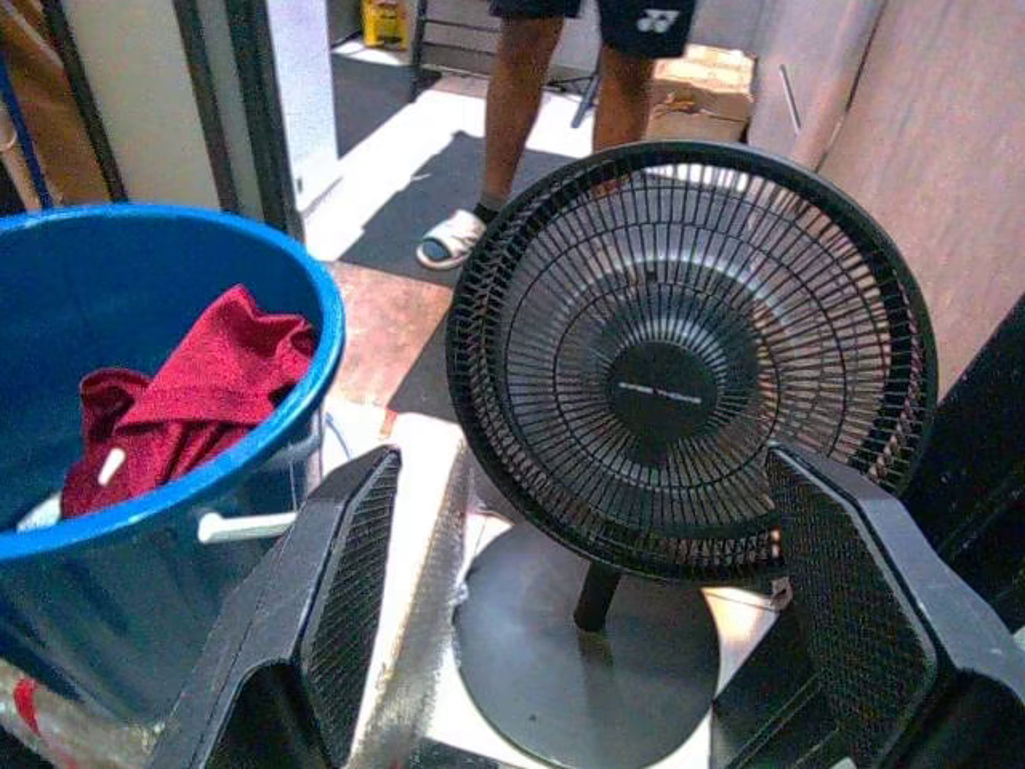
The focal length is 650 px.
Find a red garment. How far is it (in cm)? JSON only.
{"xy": [241, 359], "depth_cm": 44.8}
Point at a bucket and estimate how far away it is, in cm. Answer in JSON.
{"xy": [112, 593], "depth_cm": 33.7}
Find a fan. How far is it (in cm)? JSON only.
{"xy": [681, 305], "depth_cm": 44.7}
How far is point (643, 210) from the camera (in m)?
0.43
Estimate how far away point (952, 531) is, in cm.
40.1
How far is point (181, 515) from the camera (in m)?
0.31
